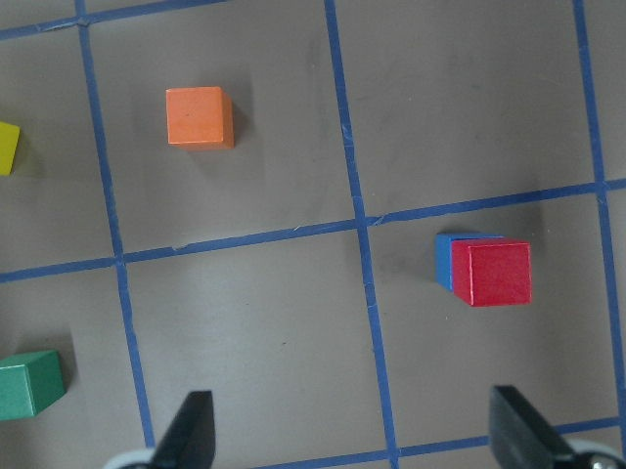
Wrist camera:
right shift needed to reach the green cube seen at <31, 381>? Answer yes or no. no
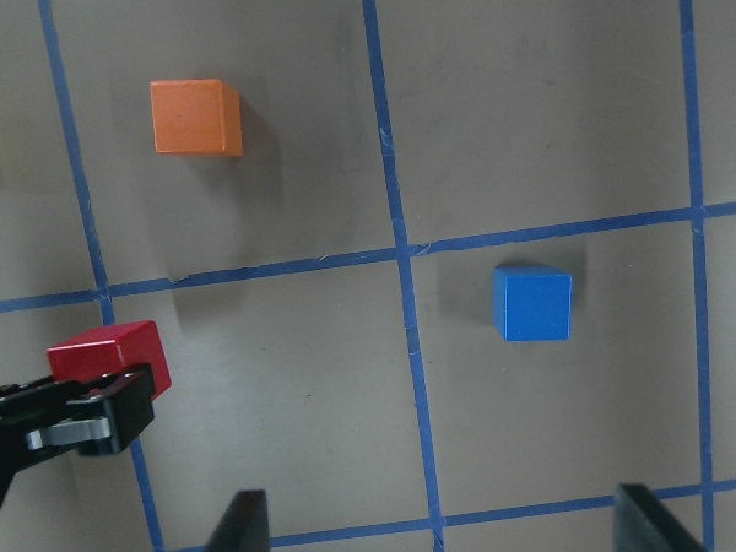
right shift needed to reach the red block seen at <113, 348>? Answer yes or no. no
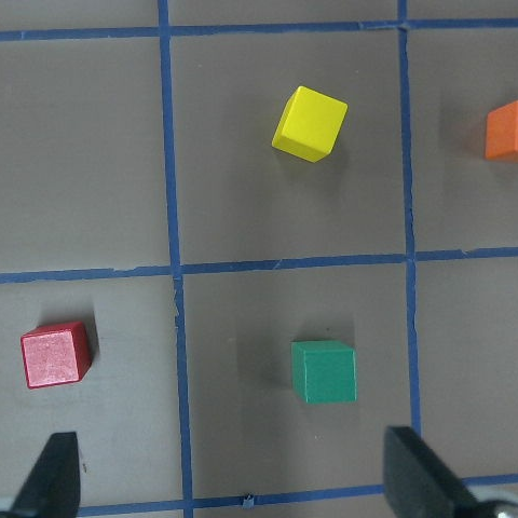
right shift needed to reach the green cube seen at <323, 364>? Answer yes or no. yes
